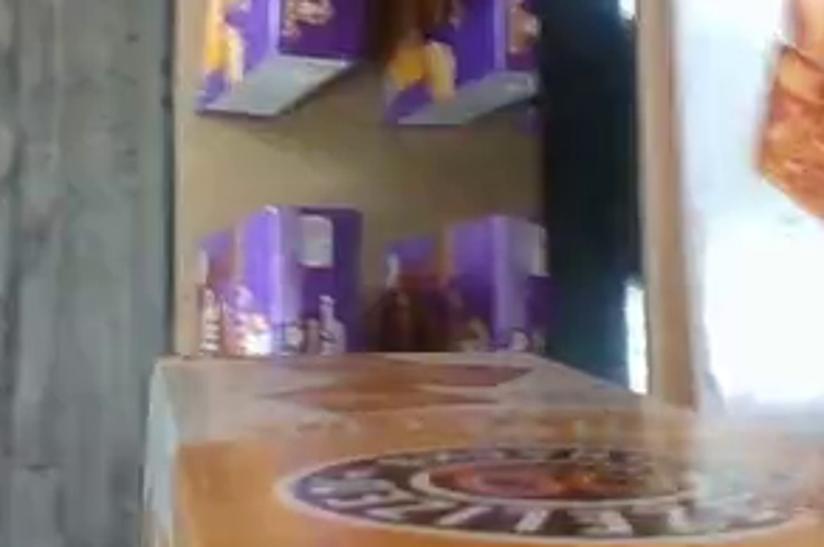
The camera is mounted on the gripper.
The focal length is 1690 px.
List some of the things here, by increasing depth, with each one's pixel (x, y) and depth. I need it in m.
1. purple snack box: [297, 263]; 0.843 m
2. purple snack box: [498, 286]; 0.867 m

